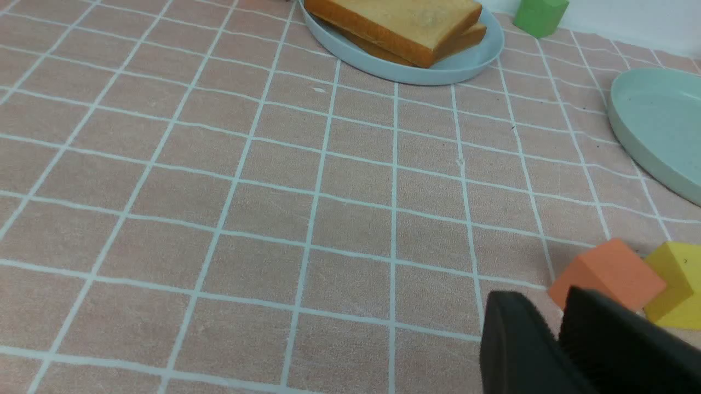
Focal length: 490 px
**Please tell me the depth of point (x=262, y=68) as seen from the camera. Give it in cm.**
37.4

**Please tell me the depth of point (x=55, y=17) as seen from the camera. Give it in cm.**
36.4

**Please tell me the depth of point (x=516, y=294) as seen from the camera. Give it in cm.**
11.2

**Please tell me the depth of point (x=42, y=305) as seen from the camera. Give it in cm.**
21.8

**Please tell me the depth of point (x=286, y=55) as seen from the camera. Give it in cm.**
39.2

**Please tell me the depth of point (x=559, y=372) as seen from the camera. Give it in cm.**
8.6

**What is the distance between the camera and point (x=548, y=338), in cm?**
9.5

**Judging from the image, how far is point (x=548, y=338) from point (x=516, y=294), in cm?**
1.8

